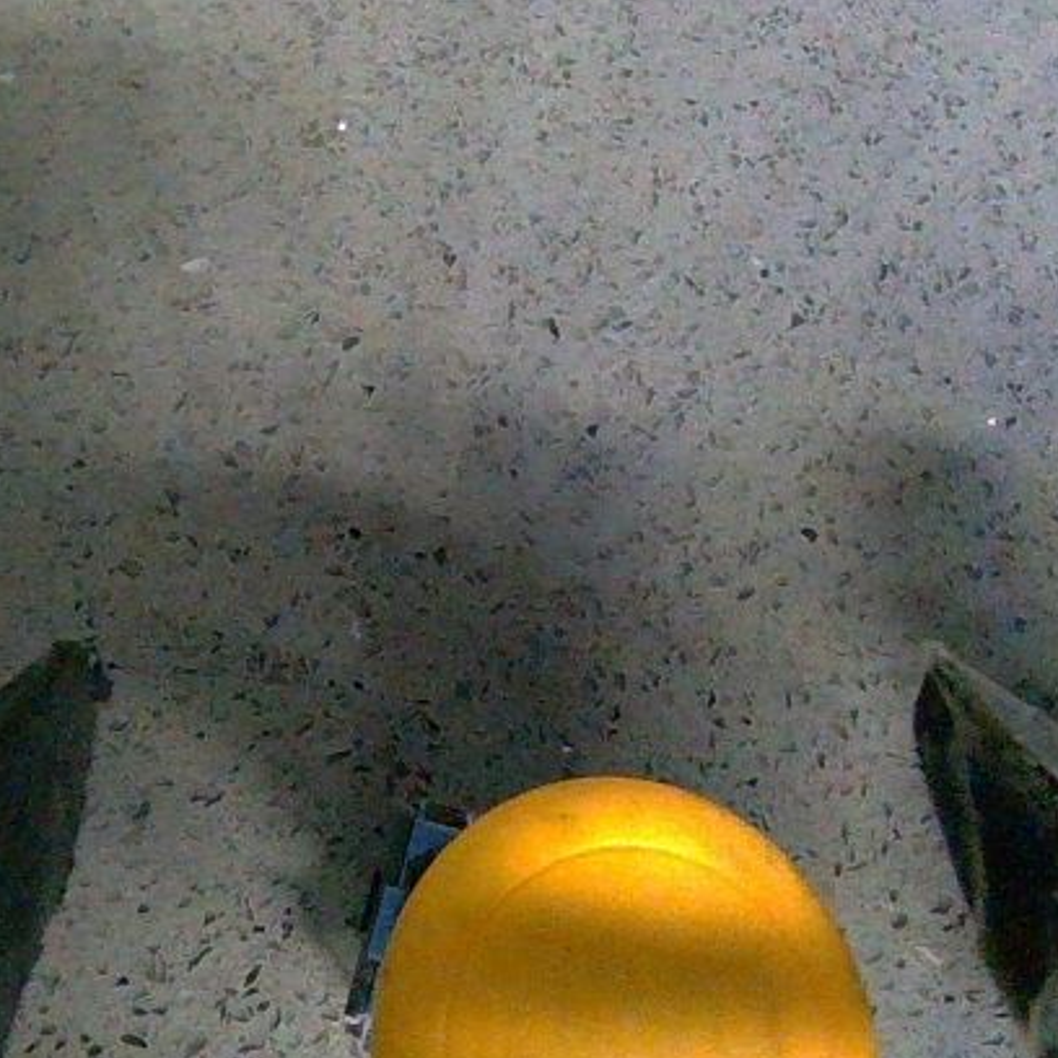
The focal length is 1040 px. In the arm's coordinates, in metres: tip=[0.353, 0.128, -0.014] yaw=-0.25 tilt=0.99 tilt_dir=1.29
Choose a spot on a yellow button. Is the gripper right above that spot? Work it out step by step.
Yellow button: at (621, 934)
Where the gripper would land: (436, 783)
Error right in the picture: about 0.006 m
Error up in the picture: about -0.023 m
Picture right, in the arm's axes = (cos(yaw), sin(yaw)) = (cos(-0.25), sin(-0.25)) = (0.969, -0.247)
Picture up, in the arm's axes = (-sin(yaw), cos(yaw)) = (0.247, 0.969)
Move = error right * picture right + error up * picture up = 0.006 * (0.969, -0.247) + (-0.023) * (0.247, 0.969) = (0.000, -0.024) m
Goal = tip + move = (0.353, 0.128) + (0.000, -0.024) = (0.353, 0.104) m
Distance to move = sqrt(0.000^2 + (-0.024)^2) = 0.024 m
Lined up (within 0.02 m)? 0.024 >= 0.02, so no
